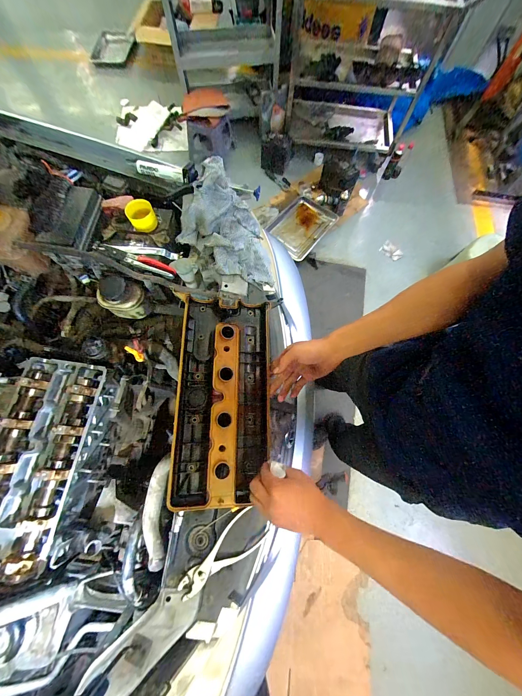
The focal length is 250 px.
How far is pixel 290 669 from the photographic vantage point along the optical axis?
1102mm

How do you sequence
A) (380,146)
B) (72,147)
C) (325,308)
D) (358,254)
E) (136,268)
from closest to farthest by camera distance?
1. (136,268)
2. (72,147)
3. (325,308)
4. (358,254)
5. (380,146)

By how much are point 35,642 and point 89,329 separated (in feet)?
2.507

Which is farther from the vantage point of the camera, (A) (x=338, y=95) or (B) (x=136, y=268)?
(A) (x=338, y=95)

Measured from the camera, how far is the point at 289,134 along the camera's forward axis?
7.312 ft

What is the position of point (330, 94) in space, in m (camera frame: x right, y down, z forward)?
(0.527, -1.928, 1.932)

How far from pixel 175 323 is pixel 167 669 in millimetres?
820

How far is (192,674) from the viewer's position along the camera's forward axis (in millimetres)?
459

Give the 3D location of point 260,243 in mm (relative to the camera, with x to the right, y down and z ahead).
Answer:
(-2, -311, 755)

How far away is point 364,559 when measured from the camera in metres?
0.354

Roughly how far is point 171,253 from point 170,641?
84.6 centimetres

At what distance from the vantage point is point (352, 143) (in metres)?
2.030

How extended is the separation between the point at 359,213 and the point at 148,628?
2.406 meters

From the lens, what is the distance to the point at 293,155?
2355 millimetres

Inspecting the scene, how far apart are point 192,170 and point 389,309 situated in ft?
2.193

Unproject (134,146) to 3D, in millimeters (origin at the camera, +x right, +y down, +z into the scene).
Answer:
(-1030, -1638, 2068)

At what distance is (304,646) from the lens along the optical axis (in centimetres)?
113.7

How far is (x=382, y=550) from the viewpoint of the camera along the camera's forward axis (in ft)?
1.148

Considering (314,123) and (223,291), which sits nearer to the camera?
(223,291)

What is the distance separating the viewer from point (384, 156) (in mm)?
1996

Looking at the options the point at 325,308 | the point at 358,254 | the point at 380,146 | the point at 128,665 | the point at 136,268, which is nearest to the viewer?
the point at 128,665

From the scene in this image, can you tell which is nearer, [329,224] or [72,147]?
[72,147]

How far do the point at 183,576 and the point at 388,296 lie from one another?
1.732 meters
